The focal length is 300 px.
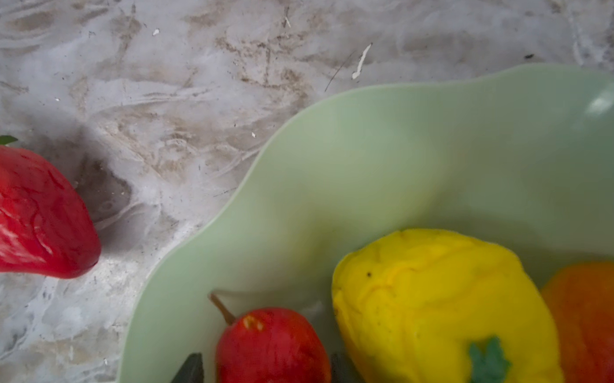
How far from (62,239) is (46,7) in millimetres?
131

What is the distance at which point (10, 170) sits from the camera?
10.4 cm

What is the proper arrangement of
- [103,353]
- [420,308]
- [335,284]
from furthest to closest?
1. [103,353]
2. [335,284]
3. [420,308]

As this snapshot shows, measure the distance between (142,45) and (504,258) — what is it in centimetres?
18.1

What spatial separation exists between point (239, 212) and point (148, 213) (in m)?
0.089

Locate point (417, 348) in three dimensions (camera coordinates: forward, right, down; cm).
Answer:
(8.2, 2.8, 3.9)

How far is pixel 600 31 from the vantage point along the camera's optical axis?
16.4 centimetres

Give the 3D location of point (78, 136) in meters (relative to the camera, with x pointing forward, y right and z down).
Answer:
(0.146, -0.124, -0.028)

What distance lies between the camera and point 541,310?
0.293ft

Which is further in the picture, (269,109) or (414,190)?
(269,109)

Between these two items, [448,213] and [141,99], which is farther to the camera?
[141,99]

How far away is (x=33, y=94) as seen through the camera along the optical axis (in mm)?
147

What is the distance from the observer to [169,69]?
152 millimetres

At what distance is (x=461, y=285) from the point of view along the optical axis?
0.085 meters

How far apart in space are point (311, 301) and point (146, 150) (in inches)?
4.33

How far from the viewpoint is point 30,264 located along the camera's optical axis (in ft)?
0.339

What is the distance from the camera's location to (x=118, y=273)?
14.1cm

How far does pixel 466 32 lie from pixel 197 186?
0.502 feet

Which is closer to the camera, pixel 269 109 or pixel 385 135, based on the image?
pixel 385 135

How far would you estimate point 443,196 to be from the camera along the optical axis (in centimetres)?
11.8

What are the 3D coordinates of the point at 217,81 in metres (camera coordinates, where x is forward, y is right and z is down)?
(0.152, -0.048, -0.054)

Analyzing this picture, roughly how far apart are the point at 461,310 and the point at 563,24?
15.6cm

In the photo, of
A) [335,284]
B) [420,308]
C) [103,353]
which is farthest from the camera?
[103,353]
